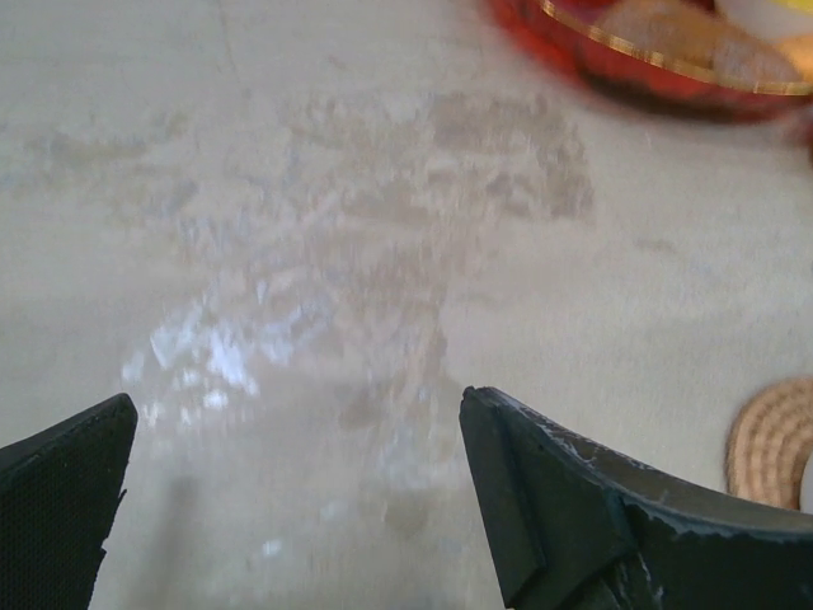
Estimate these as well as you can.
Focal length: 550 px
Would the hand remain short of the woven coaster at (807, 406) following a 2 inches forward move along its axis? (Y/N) N.
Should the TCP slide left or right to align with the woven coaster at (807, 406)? Right.
